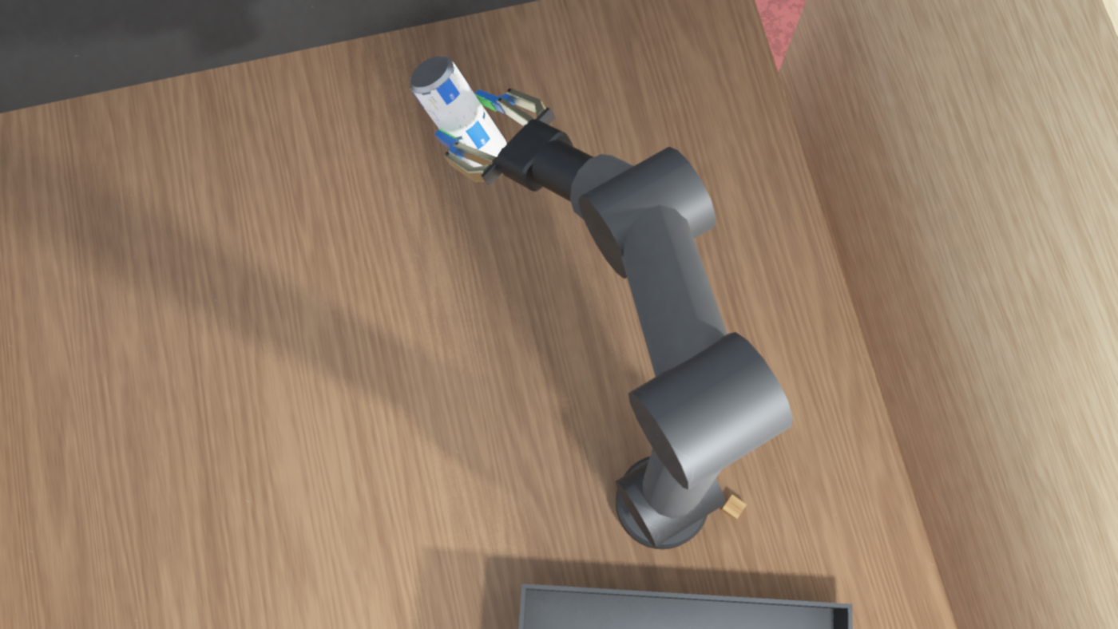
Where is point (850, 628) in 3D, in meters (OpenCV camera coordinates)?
(0.333, 0.358, 1.239)

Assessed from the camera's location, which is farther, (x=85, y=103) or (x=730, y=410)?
(x=85, y=103)

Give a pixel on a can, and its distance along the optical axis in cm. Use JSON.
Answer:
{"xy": [454, 105], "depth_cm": 115.1}

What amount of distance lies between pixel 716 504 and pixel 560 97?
0.61m

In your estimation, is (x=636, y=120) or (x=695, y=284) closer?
(x=695, y=284)

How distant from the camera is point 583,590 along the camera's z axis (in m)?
1.25

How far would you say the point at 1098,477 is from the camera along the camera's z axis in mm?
1197

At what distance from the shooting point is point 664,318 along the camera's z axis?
2.840 ft

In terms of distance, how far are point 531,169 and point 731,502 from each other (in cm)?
51.3

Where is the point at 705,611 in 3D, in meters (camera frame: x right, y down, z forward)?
(0.177, 0.359, 1.314)

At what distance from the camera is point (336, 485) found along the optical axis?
135.9cm

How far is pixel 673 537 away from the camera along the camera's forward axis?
1.31 m

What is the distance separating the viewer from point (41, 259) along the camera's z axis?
1440 mm

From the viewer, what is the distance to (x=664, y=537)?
1.21 m

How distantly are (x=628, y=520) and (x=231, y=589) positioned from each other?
1.610 ft

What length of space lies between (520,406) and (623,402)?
0.431 feet

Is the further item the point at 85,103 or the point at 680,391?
the point at 85,103

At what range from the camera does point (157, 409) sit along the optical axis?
1.39 meters
